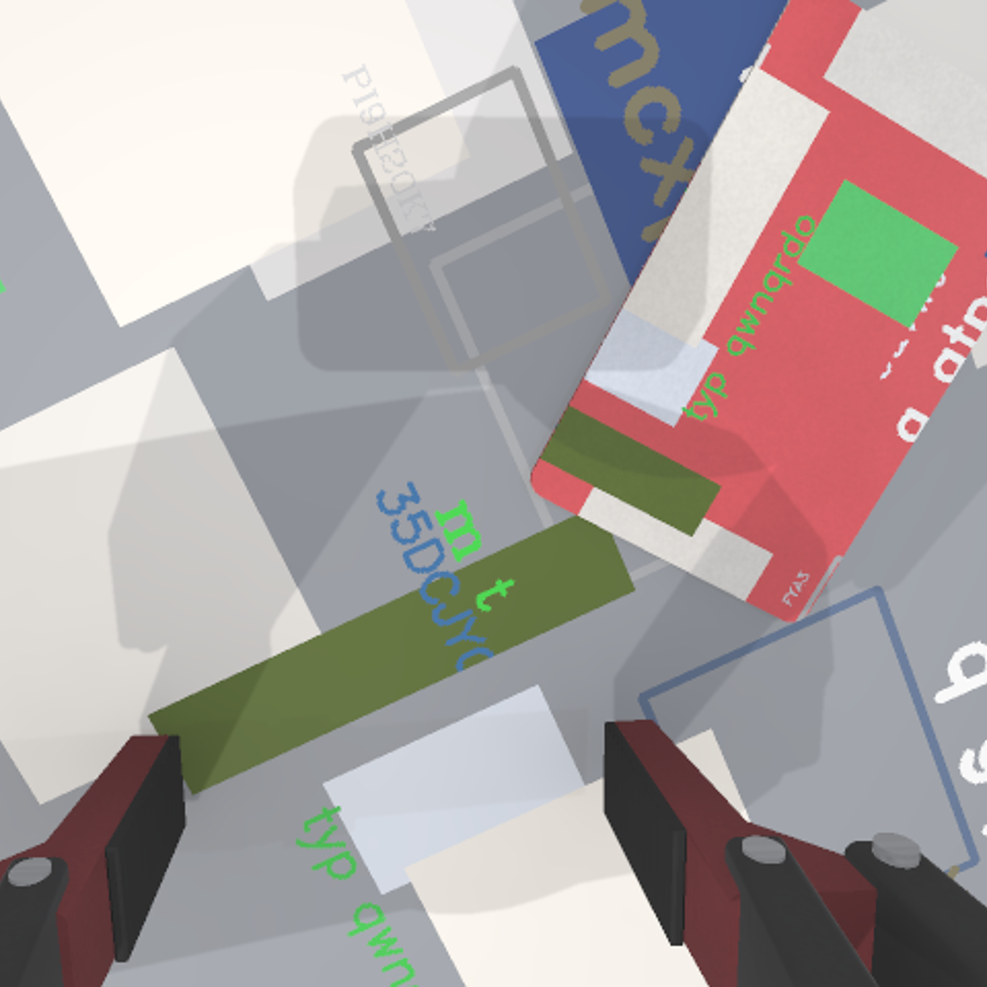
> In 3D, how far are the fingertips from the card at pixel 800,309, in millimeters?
100
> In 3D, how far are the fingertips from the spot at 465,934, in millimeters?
37
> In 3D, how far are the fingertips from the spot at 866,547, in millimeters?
88
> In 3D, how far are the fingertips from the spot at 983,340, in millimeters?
119
